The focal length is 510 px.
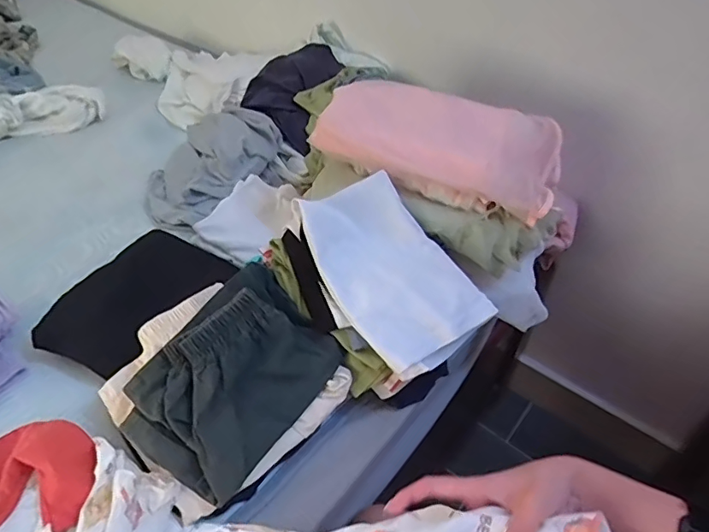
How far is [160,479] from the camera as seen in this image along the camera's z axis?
18.62 inches

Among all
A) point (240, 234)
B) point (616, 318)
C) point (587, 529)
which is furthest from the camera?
point (616, 318)

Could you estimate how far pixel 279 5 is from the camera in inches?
46.59

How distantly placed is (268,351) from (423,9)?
25.07 inches

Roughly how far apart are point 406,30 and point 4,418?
842mm

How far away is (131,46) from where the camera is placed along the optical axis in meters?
1.27

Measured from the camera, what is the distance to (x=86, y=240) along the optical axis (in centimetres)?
79.7

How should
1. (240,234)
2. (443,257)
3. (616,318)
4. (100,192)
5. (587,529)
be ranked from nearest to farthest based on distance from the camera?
(587,529)
(443,257)
(240,234)
(100,192)
(616,318)

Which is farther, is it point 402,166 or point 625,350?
point 625,350

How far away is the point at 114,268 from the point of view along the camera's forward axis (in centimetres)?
67.5

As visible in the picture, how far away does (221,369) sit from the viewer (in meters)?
0.50

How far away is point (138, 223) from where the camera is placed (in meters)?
0.83

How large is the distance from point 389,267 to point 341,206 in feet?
0.34

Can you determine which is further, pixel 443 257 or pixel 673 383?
pixel 673 383

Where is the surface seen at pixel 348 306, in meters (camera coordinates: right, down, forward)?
(-0.007, 0.044, 0.557)

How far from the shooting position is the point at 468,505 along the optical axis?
0.42 m

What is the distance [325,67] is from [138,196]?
1.453 ft

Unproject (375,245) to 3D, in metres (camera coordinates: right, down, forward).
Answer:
(0.025, -0.025, 0.626)

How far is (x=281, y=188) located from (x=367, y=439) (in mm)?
459

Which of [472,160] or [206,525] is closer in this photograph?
[206,525]

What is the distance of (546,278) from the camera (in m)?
1.01

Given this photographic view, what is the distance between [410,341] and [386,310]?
1.68 inches

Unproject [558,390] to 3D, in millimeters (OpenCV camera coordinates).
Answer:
(481, 294, 1204)
